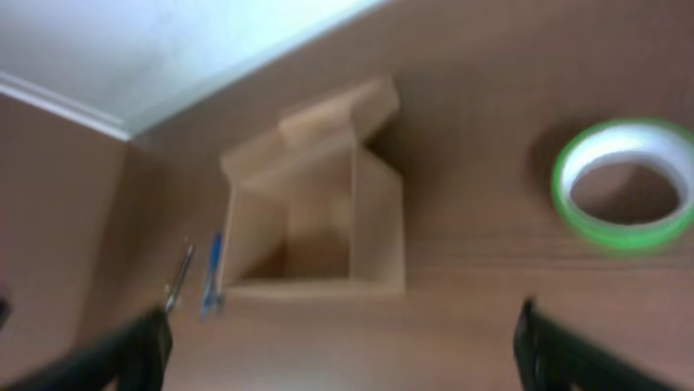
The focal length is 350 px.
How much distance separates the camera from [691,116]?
0.939 ft

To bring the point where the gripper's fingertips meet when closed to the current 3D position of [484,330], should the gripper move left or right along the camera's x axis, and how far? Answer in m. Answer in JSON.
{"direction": "right", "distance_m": 0.132}

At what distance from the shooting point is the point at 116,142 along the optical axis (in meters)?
0.982

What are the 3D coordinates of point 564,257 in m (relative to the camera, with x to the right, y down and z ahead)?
(0.194, 0.056, 0.308)

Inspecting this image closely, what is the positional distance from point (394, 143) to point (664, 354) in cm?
31.8

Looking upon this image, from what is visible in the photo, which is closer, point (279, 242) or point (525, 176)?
point (525, 176)

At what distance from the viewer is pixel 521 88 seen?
0.377 metres

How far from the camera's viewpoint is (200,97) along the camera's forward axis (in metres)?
0.820

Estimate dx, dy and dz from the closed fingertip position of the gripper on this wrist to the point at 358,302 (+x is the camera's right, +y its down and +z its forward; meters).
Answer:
(0.017, 0.093, 0.320)

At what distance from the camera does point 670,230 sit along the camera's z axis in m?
0.249

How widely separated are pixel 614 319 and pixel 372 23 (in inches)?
19.19

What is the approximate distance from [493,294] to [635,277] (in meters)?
0.110

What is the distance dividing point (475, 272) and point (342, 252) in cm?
16.5

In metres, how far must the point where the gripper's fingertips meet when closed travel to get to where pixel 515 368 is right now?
0.283

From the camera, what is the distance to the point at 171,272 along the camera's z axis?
66.5cm

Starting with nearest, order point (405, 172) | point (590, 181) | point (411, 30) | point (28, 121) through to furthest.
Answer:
point (590, 181), point (405, 172), point (411, 30), point (28, 121)

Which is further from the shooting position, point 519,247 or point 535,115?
point 535,115

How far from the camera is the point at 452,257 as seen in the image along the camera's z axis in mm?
366

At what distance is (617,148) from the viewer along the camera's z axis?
11.93 inches

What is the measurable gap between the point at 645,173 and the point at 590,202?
4.6 cm

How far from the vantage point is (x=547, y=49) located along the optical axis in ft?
1.225

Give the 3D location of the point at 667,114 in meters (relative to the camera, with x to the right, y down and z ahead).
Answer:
(0.275, -0.067, 0.296)

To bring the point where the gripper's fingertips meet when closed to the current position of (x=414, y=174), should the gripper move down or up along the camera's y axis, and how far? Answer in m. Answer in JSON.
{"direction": "up", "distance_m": 0.059}

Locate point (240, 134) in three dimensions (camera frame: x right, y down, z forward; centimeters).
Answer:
(-19.8, -11.4, 67.2)

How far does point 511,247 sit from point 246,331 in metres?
0.374

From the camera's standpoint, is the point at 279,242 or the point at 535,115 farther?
the point at 279,242

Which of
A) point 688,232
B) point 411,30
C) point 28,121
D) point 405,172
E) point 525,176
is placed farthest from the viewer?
point 28,121
